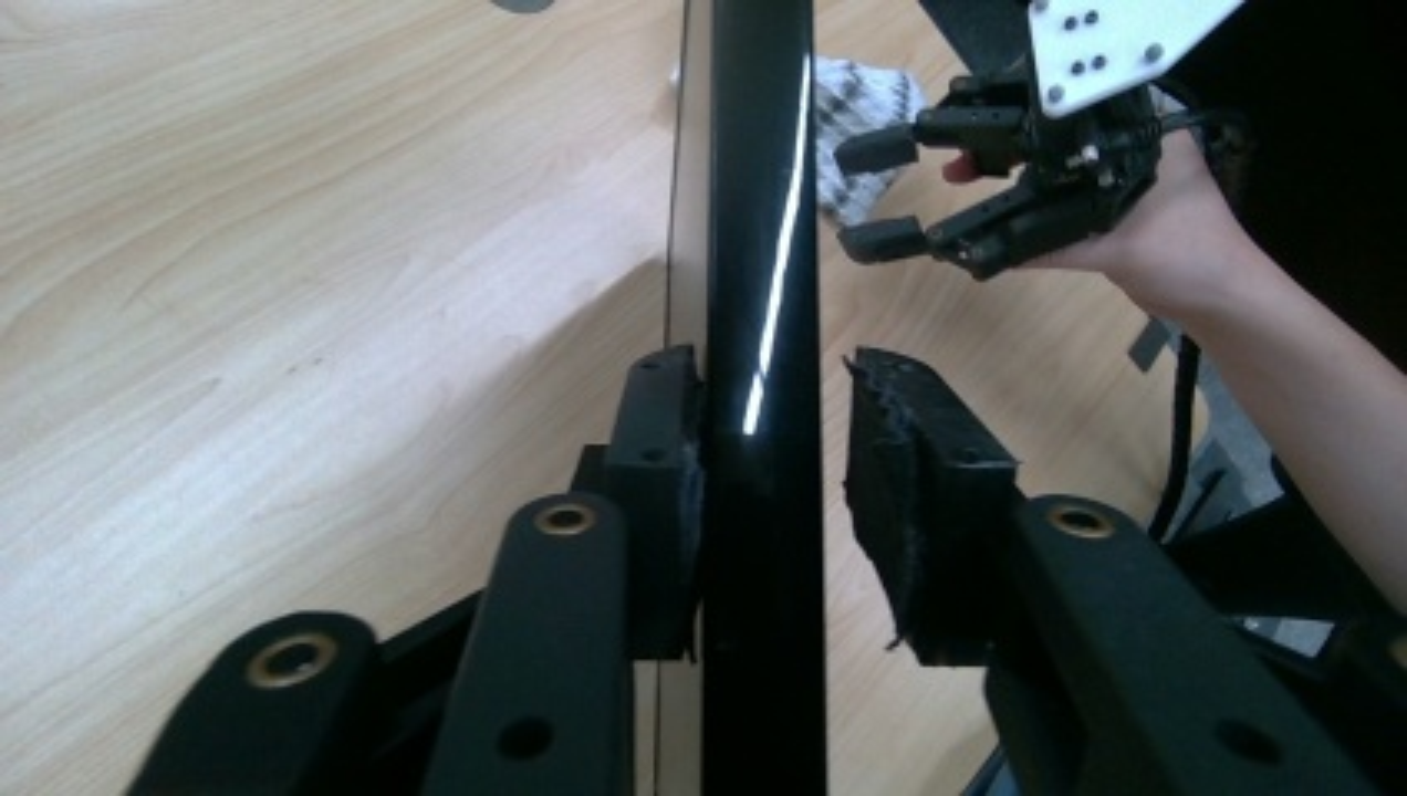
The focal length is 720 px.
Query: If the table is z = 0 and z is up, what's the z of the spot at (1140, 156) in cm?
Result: approximately 17.0 centimetres
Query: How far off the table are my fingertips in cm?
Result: approximately 25.8 centimetres
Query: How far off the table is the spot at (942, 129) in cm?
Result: approximately 10.4 centimetres
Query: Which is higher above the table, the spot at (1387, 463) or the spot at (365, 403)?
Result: the spot at (1387, 463)
